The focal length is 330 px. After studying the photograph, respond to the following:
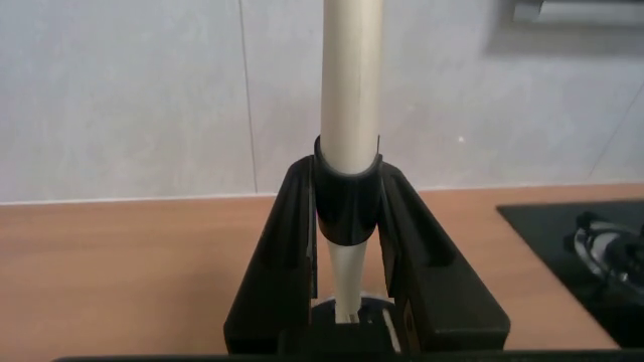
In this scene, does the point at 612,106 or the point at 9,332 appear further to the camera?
the point at 612,106

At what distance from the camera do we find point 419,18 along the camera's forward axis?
532 mm

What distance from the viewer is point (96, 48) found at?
0.502m

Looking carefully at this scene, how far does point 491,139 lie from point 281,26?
50.2 centimetres

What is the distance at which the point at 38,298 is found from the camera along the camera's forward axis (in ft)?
1.448

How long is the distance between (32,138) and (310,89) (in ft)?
1.679

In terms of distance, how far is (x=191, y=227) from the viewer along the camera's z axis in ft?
1.888

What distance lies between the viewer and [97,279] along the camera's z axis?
1.553 feet

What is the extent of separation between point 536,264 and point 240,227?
0.537 metres

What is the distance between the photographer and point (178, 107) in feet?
1.891

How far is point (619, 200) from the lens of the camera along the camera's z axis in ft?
2.426

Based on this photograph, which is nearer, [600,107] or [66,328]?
[66,328]

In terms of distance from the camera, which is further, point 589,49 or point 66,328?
point 589,49

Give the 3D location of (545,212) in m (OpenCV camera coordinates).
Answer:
(0.492, 0.058, 0.694)

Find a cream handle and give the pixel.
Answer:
[350, 81]

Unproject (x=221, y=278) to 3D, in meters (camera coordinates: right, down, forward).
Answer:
(-0.150, 0.141, 0.495)

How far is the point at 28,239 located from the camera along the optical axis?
52.2 centimetres

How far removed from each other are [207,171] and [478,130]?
57.6cm
